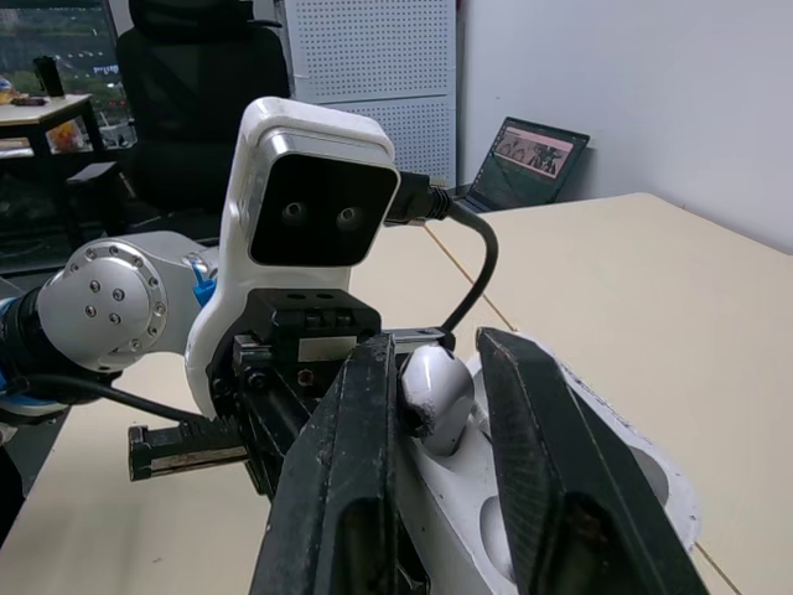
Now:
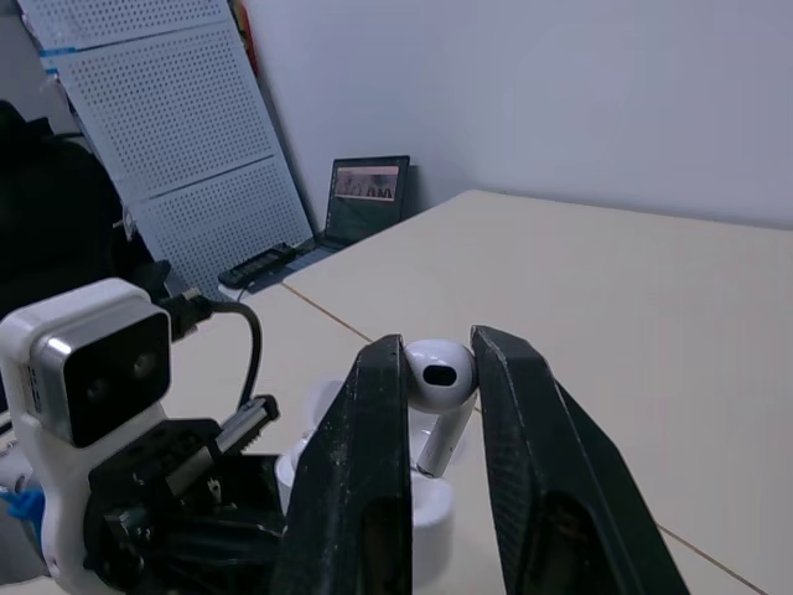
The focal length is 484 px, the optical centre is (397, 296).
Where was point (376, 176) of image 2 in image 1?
[544, 147]
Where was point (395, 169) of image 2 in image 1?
[569, 146]
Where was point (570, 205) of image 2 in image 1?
[755, 241]
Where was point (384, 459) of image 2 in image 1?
on the gripper
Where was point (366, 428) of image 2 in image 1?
on the gripper
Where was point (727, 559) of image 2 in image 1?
out of view
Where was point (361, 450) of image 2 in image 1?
on the gripper
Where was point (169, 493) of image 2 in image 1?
moved
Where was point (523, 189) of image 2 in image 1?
[705, 208]
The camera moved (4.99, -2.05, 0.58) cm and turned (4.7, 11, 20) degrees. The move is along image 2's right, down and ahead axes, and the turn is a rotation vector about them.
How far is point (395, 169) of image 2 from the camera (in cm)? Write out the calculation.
In image 1: (569, 146)
Lens distortion: small
Corrected for the turn = (569, 146) rotated by (-4.7, -11, -20) degrees = (419, 162)
Parallax in x = 419 - 395 = 24 px
Pixels from centre = 419 - 397 = 22 px
Depth = (focal length × move right - pixels from centre × move ahead) / parallax = (484 × 4.99 - 22 × 0.58) / 24 = (2415.16 - 12.76) / 24 = 2402.4 / 24 = 100.1 cm
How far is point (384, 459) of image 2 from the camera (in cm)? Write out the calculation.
In image 1: it moves with the camera, so can't triangulate
Depth by eye ≈ 6.2 cm
